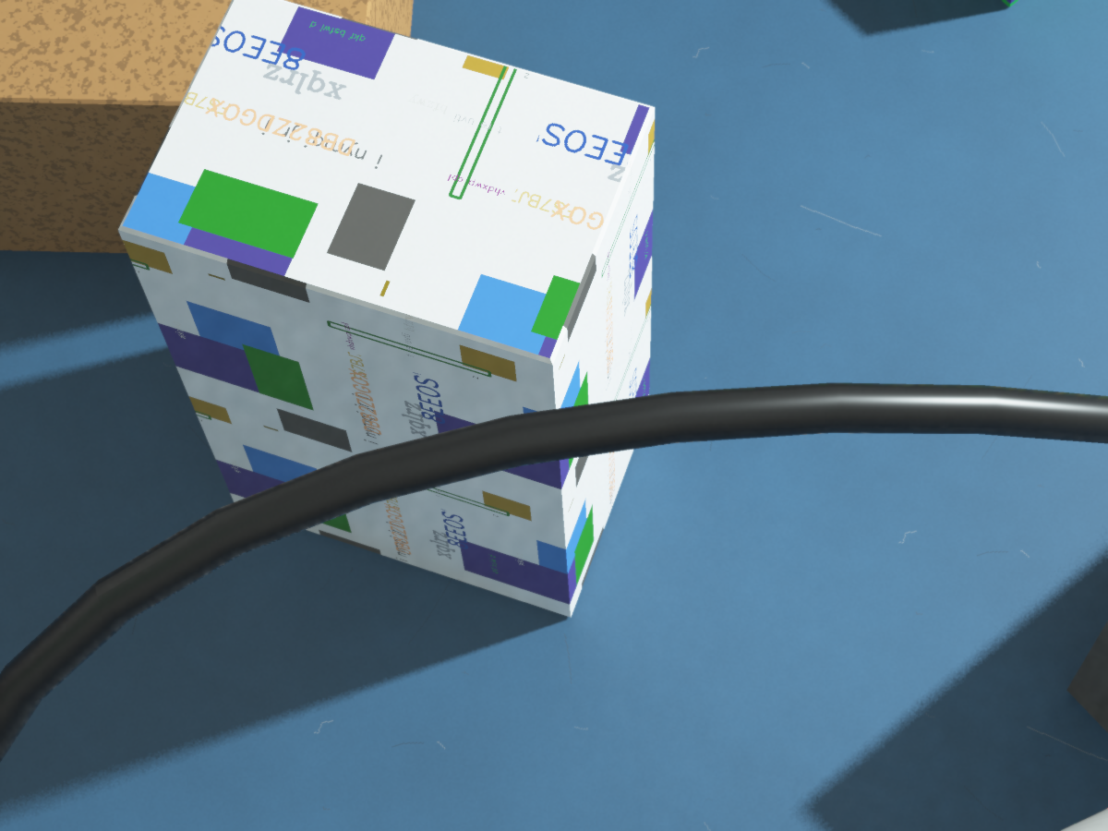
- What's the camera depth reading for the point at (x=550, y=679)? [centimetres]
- ~56.5 centimeters
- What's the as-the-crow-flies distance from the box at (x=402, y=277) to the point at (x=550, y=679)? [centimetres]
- ~15.6 centimeters
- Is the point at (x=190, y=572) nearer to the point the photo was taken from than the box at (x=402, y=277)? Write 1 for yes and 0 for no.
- 1
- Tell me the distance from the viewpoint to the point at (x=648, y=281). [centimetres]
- ~52.4 centimeters
